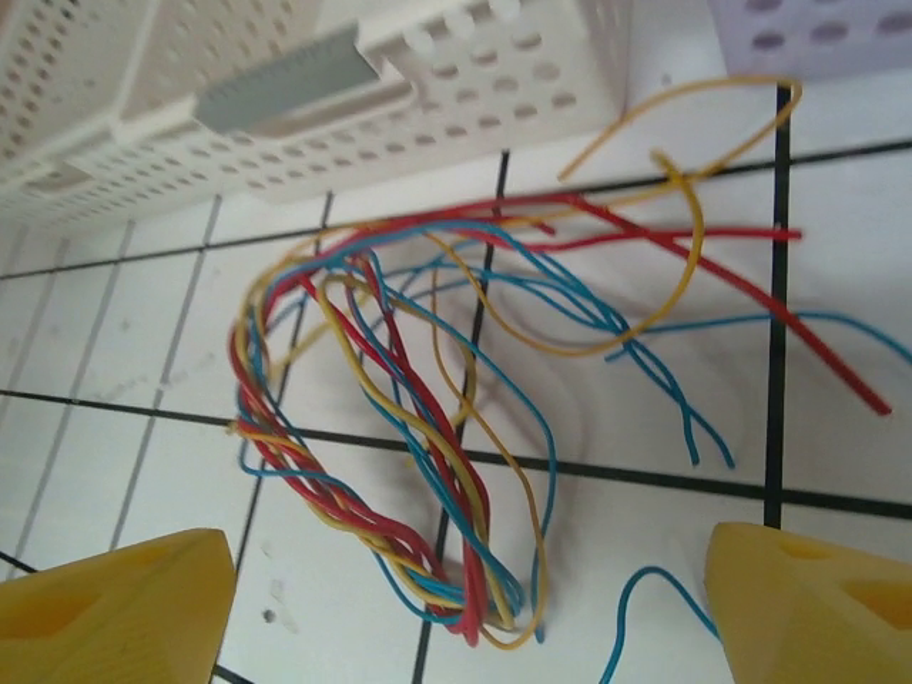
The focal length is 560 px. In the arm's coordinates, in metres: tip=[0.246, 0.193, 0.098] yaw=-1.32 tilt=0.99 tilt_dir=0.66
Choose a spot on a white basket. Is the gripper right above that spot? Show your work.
White basket: at (225, 103)
Where the gripper would land: (626, 569)
Offset right in the image ≈ -0.095 m
Offset up in the image ≈ 0.154 m
Image right, in the arm's axes = (cos(yaw), sin(yaw)) = (cos(-1.32), sin(-1.32)) = (0.248, -0.969)
Image up, in the arm's axes = (-sin(yaw), cos(yaw)) = (0.969, 0.248)
Move = offset right · image right + offset up · image up = -0.095 · (0.248, -0.969) + 0.154 · (0.969, 0.248) = (0.126, 0.130) m
New position = tip + move = (0.246, 0.193) + (0.126, 0.130) = (0.372, 0.323) m
Distance to move = √(0.126² + 0.130²) = 0.181 m
Lined up (within 0.02 m)? 0.181 ≥ 0.02, so no
